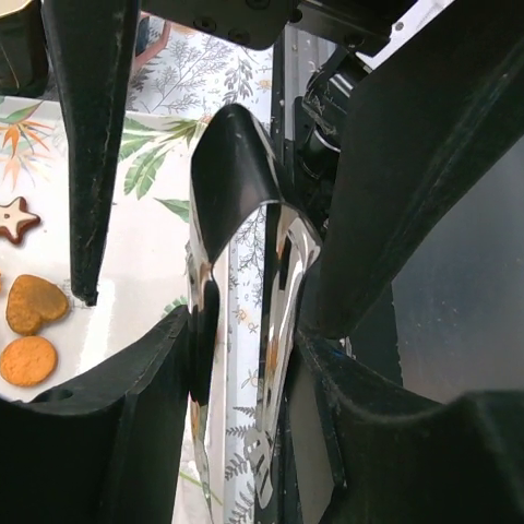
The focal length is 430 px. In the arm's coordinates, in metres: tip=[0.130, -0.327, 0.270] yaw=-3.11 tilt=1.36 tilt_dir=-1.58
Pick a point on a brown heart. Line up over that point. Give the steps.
Brown heart: pixel (37, 302)
Spot straight below the gripper: (187, 415)
Gap right in the picture ≈ -0.133 m
Gap up in the picture ≈ 0.084 m
Picture right, in the arm's axes = (cos(yaw), sin(yaw)) = (cos(-3.11), sin(-3.11)) = (-1.000, -0.032)
Picture up, in the arm's axes = (-sin(yaw), cos(yaw)) = (0.032, -1.000)
Move = gap right × picture right + gap up × picture up = -0.133 × (-1.000, -0.032) + 0.084 × (0.032, -1.000) = (0.136, -0.080) m
Goal = tip + move = (0.130, -0.327) + (0.136, -0.080) = (0.266, -0.407) m
Length of the move = √(0.136² + (-0.080)²) = 0.158 m
Lined up to begin with (within 0.02 m)? 0.158 ≥ 0.02, so no
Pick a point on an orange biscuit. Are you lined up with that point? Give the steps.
Orange biscuit: pixel (27, 362)
Spot straight below the gripper: (187, 415)
Gap right in the picture ≈ -0.133 m
Gap up in the picture ≈ 0.035 m
Picture right, in the arm's axes = (cos(yaw), sin(yaw)) = (cos(-3.11), sin(-3.11)) = (-1.000, -0.032)
Picture up, in the arm's axes = (-sin(yaw), cos(yaw)) = (0.032, -1.000)
Move = gap right × picture right + gap up × picture up = -0.133 × (-1.000, -0.032) + 0.035 × (0.032, -1.000) = (0.134, -0.031) m
Goal = tip + move = (0.130, -0.327) + (0.134, -0.031) = (0.264, -0.358) m
Length of the move = √(0.134² + (-0.031)²) = 0.138 m
Lined up (within 0.02 m)? 0.138 ≥ 0.02, so no
